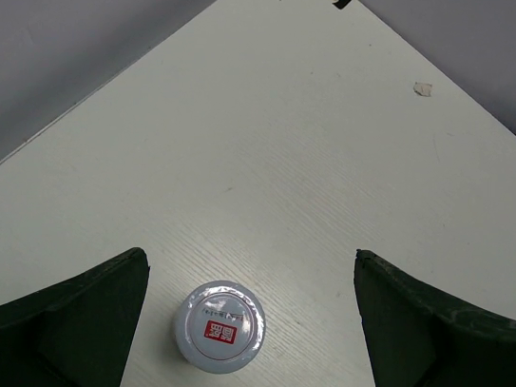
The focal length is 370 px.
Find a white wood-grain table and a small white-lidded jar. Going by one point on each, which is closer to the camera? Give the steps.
White wood-grain table: pixel (279, 154), depth ~ 41.1 cm
Small white-lidded jar: pixel (219, 326), depth ~ 24.9 cm
Comparison: 24.9 < 41.1
Answer: small white-lidded jar
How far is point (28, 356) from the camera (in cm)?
7.5
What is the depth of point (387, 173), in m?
0.441
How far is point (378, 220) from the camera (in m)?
0.418
